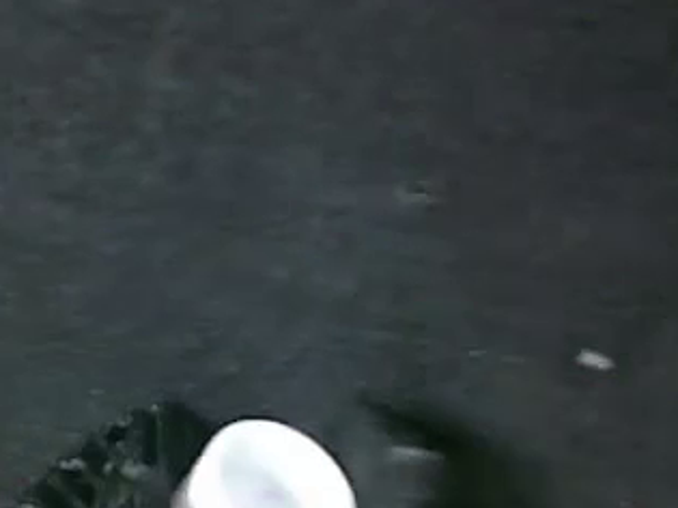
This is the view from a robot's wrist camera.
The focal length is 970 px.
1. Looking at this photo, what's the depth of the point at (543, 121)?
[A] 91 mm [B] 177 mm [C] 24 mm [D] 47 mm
A
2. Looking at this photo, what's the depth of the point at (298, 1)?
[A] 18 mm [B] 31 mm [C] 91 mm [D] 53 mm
C
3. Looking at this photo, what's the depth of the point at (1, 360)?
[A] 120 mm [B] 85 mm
A
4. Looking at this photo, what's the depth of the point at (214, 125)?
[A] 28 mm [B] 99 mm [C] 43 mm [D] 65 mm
B
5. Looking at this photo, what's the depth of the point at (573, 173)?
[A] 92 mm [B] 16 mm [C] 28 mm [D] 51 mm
A
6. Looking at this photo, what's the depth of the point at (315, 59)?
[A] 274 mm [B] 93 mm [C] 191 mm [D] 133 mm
B
